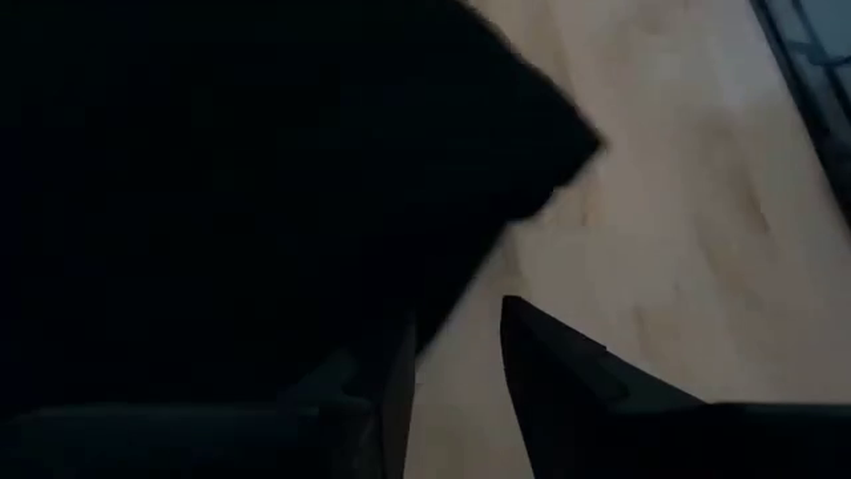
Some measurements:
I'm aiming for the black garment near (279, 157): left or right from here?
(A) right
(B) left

B

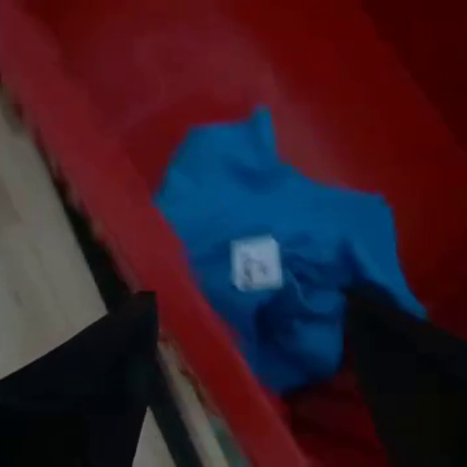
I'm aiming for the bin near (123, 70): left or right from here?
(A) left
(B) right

A

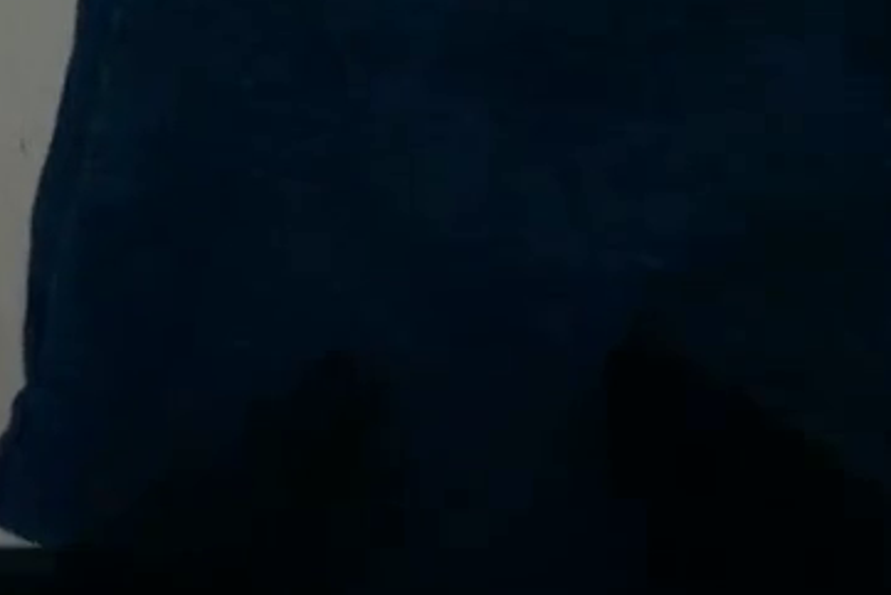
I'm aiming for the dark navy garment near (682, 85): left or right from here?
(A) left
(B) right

B

